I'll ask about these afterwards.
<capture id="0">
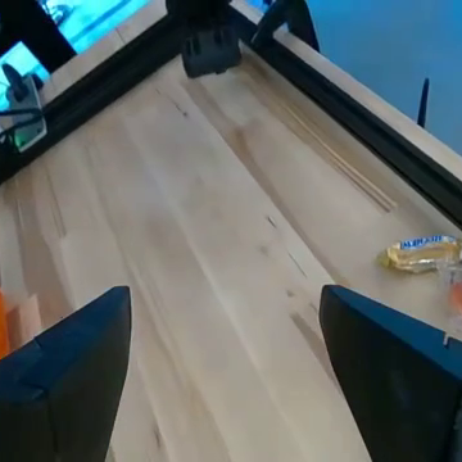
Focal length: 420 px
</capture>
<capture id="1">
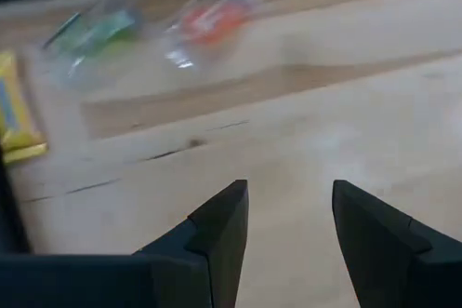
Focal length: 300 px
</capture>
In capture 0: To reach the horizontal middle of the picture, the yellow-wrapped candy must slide left.
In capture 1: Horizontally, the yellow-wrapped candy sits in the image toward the left.
